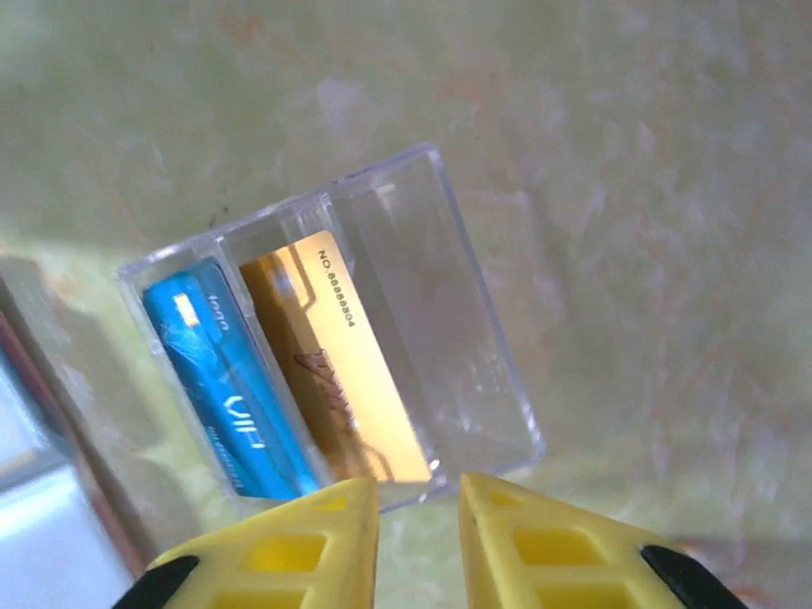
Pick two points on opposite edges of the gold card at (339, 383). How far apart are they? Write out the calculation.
Physical size ≈ 8.4 cm
Opposite edges: (283, 248), (379, 480)
Apparent size = √((379 - 283)² + (480 - 248)²) = 251 px
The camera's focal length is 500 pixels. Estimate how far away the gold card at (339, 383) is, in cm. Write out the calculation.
Distance = focal length · physical size / apparent size = 500 · 8.4 / 251 = 16.7 cm
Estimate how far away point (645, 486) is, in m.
0.237
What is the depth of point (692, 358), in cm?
23.3
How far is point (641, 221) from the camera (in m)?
0.221
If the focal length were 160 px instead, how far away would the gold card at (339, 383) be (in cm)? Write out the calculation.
Distance = focal length · physical size / apparent size = 160 · 8.4 / 251 = 5.4 cm
